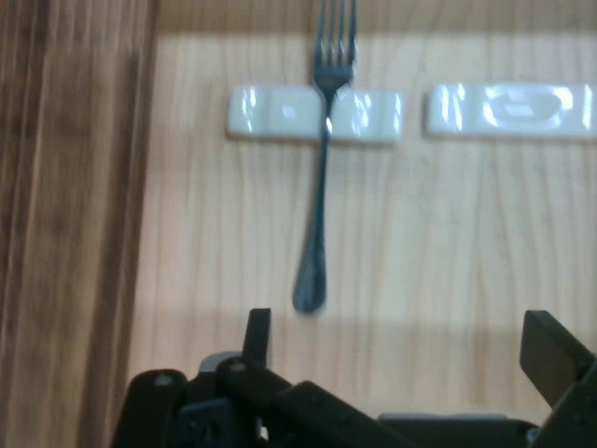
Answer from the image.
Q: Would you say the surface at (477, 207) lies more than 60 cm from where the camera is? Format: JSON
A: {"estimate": false}
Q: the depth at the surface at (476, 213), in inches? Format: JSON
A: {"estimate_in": 14.2}
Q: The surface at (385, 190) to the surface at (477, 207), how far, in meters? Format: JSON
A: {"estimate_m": 0.058}
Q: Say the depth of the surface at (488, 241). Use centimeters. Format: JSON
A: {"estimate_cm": 35.7}
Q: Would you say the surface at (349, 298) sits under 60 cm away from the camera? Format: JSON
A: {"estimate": true}
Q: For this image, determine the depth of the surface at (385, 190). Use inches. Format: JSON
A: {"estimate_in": 14.5}
